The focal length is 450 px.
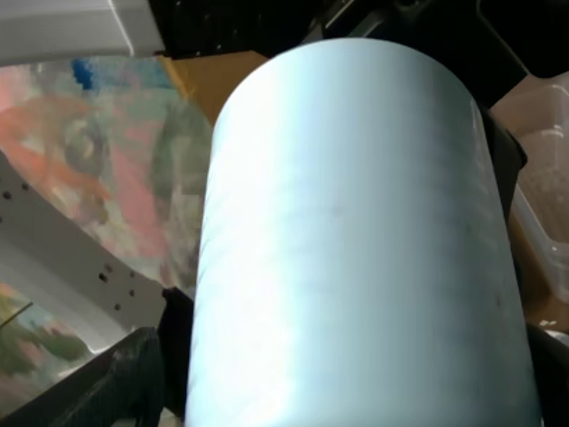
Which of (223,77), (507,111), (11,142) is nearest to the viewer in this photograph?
(507,111)

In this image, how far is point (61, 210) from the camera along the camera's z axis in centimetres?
108.3

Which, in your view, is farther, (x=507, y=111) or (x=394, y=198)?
(x=507, y=111)

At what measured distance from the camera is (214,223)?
0.092m

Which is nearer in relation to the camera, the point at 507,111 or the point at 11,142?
the point at 507,111

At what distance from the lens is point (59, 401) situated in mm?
68

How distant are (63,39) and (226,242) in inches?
7.08

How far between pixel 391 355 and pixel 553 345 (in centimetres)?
3.6

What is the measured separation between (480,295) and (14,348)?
1657 millimetres

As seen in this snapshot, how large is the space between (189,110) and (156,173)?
0.176 meters

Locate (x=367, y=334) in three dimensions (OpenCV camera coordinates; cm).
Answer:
(1.3, 1.8, 6.7)

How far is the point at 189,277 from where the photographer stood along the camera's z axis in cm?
123.1

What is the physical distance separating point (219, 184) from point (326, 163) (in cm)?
2.6

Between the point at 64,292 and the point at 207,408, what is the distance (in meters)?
0.328

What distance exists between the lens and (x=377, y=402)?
62 mm

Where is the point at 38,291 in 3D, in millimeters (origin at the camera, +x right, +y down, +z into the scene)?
(-180, 57, 359)

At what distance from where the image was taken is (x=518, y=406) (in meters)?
0.067

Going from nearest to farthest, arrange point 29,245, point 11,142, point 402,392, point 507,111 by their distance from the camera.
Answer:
point 402,392, point 29,245, point 507,111, point 11,142

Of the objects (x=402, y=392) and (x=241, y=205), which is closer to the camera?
(x=402, y=392)

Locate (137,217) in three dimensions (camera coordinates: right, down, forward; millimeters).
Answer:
(-338, 8, 1101)

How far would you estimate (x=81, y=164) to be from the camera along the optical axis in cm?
100.7

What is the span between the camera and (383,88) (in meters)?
0.086

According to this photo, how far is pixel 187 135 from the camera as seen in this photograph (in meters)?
0.963
